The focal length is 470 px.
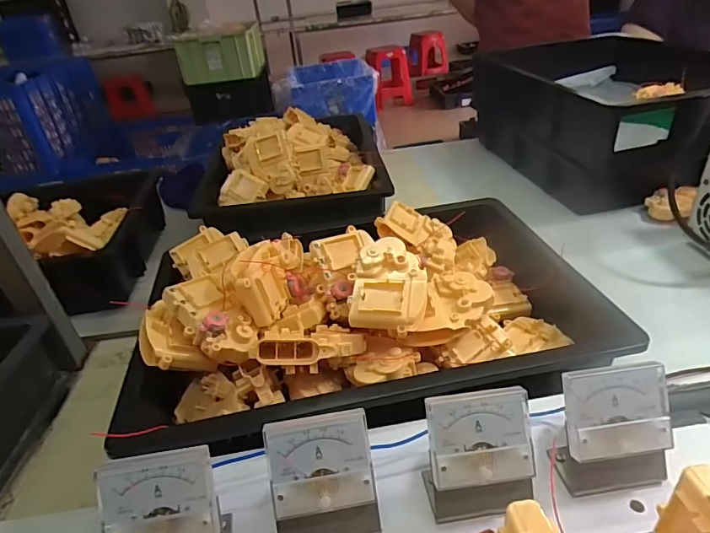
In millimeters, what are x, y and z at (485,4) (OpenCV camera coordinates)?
(402, -809, 1453)

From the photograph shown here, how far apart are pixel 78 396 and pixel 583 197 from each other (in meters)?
0.774

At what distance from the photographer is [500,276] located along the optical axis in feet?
1.921

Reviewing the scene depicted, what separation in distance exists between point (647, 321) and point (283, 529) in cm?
53.2

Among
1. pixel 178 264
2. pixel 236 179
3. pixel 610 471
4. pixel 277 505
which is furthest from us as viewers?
pixel 236 179

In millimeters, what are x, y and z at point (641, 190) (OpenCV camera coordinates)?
(447, -119, 735)

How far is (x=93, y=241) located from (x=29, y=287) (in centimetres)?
13.7

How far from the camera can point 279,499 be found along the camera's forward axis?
0.283m

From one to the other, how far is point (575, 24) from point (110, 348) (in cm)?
150.5

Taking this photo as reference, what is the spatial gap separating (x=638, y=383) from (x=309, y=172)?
0.592m

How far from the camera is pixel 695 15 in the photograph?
3.484 ft

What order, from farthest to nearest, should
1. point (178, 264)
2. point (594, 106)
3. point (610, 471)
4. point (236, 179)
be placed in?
point (236, 179) > point (594, 106) > point (178, 264) > point (610, 471)

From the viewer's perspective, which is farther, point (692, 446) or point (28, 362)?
point (28, 362)

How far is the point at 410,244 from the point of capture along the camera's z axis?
0.569 metres

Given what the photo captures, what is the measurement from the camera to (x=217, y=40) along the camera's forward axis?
8.021ft

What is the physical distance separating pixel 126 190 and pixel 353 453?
657 millimetres

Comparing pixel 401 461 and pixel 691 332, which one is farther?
pixel 691 332

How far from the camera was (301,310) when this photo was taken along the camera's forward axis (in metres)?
0.461

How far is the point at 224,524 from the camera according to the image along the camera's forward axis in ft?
1.007

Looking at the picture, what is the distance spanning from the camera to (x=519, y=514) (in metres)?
0.232

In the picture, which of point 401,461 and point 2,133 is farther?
point 2,133

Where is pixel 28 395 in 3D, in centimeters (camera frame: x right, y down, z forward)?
(-32.8, 12.9, 47.3)

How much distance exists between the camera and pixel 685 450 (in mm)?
403
